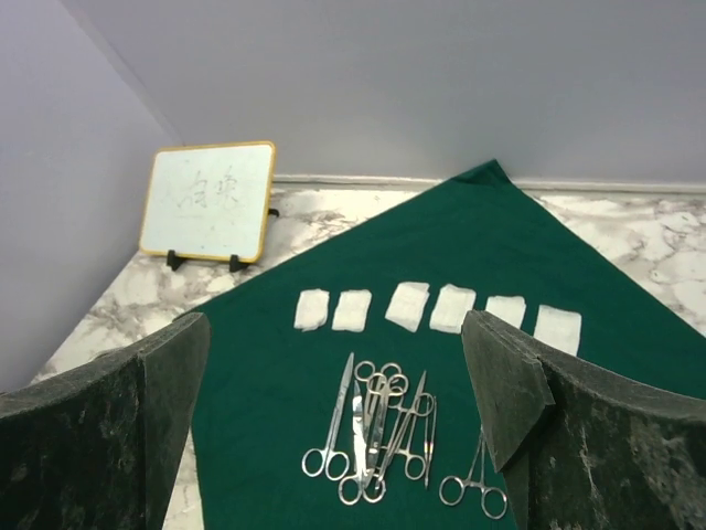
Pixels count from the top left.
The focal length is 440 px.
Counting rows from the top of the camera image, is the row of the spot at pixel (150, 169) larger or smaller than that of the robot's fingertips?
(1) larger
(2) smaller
(2) smaller
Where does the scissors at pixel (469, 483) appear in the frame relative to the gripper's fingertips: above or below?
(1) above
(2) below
(2) below
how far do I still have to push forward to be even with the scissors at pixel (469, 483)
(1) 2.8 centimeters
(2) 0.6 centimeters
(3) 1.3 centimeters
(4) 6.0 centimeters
(1) 2.8 centimeters
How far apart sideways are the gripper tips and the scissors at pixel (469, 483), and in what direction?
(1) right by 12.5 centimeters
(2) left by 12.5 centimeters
(1) right by 12.5 centimeters
